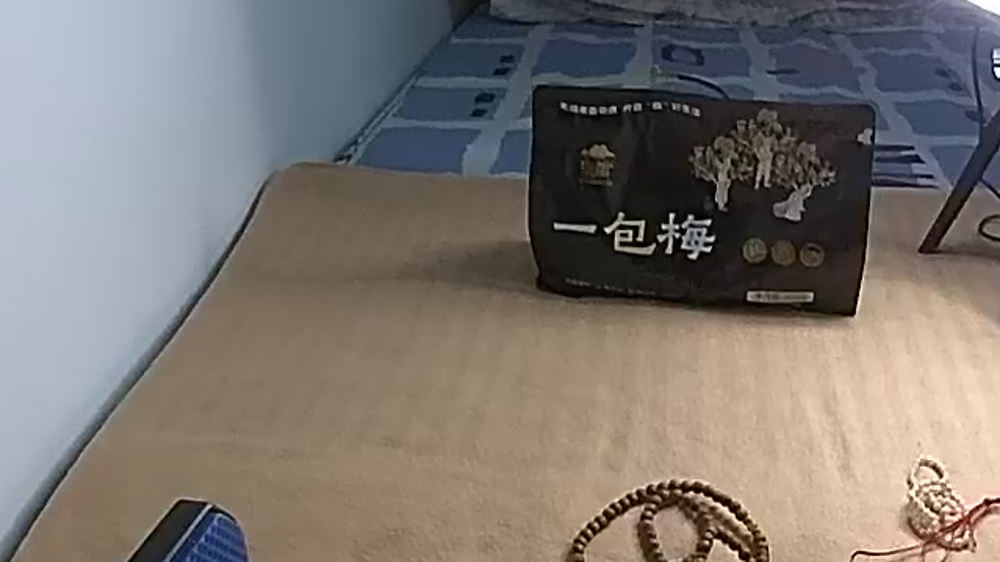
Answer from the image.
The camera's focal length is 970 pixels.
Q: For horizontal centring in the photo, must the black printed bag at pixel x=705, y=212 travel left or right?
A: Left
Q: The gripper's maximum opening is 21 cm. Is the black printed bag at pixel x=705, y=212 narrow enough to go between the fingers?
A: Yes
